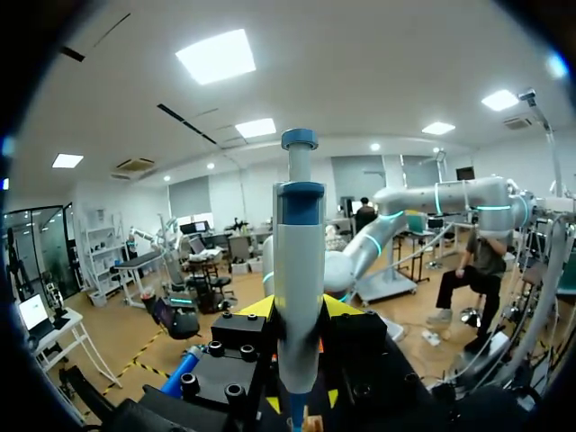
Please tell me the depth of the spot at pixel [208, 283] as seen from the camera.
(A) 21.5 ft (B) 7.9 ft (C) 13.1 ft (D) 35.4 ft
Answer: (B) 7.9 ft
What is the depth value of the pipette at [299, 235]?
(A) 0.5 ft (B) 0.3 ft
Answer: (B) 0.3 ft
i need the depth for the spot at pixel [202, 177]
(A) 17.3 ft (B) 25.5 ft (C) 11.7 ft
Answer: (A) 17.3 ft
Depth estimate for the spot at pixel [193, 154], please.
(A) 11.2 ft (B) 5.6 ft
Answer: (A) 11.2 ft
How much larger is the depth of the spot at pixel [279, 128] than that of the spot at pixel [302, 199]?
(A) 9.8 ft (B) 4.5 ft (C) 21.4 ft
Answer: (A) 9.8 ft
What distance is the spot at pixel [379, 151] from the camera at?
(A) 24.5 ft (B) 7.2 ft (C) 10.8 ft (D) 16.3 ft
Answer: (D) 16.3 ft
What's the depth to the spot at pixel [265, 157]?
(A) 15.0 ft (B) 10.5 ft
Answer: (A) 15.0 ft
Find the real distance, not the image one, between the spot at pixel [302, 199] and the spot at pixel [379, 151].
(A) 61.4 ft (B) 34.3 ft (C) 19.2 ft
Answer: (C) 19.2 ft
